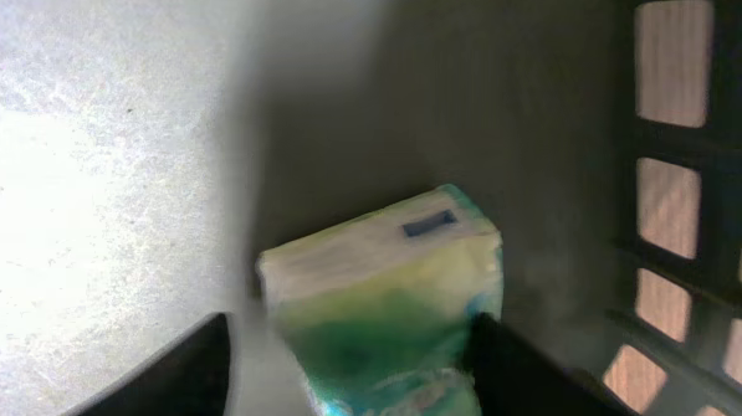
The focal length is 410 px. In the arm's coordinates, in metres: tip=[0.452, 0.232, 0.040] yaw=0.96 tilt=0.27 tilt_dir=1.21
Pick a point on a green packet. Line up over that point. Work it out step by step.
Green packet: at (382, 284)
Going straight down, the gripper lands at: (343, 336)
Gap right in the picture ≈ 0.005 m
Gap up in the picture ≈ 0.021 m
Picture right, in the arm's axes = (cos(yaw), sin(yaw)) = (cos(0.96), sin(0.96)) = (0.574, 0.819)
Picture up, in the arm's axes = (-sin(yaw), cos(yaw)) = (-0.819, 0.574)
Move = gap right × picture right + gap up × picture up = 0.005 × (0.574, 0.819) + 0.021 × (-0.819, 0.574) = (-0.014, 0.016) m
Goal = tip + move = (0.452, 0.232) + (-0.014, 0.016) = (0.438, 0.248) m
Distance to move = √((-0.014)² + 0.016²) = 0.021 m
Already lined up (within 0.02 m)? 0.021 ≥ 0.02, so no
